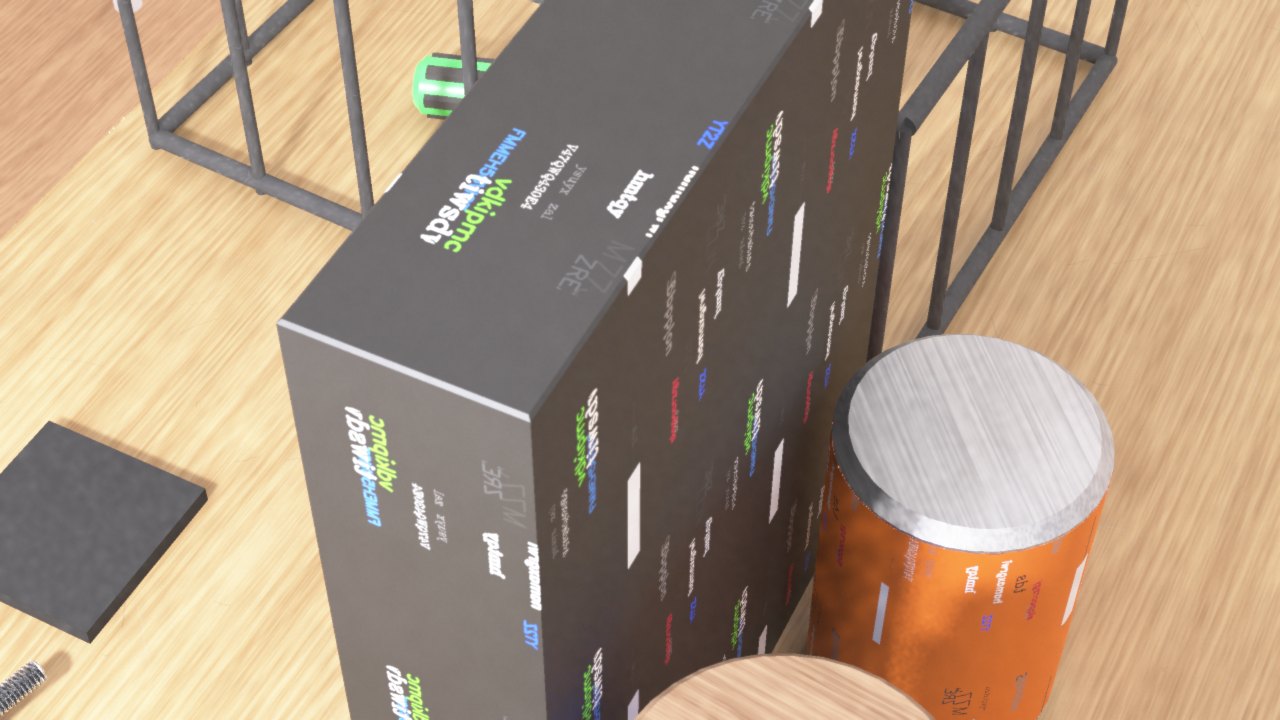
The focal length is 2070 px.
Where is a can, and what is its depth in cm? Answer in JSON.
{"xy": [959, 523], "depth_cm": 52.1}
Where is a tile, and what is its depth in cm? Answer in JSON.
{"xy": [84, 528], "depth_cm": 64.8}
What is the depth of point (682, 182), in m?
0.393
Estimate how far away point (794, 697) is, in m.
0.444
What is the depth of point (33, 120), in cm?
201.8
